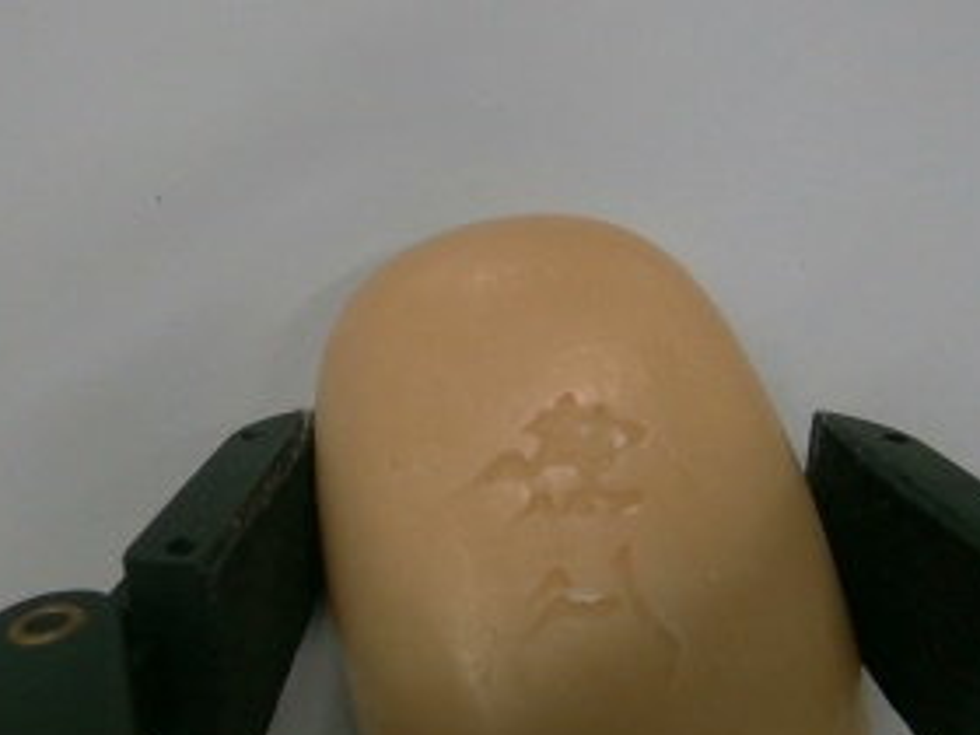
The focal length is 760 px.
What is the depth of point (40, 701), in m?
0.056
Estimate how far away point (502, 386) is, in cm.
8.0
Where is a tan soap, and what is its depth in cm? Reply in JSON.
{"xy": [603, 659], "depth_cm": 7.0}
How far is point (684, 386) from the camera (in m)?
0.081
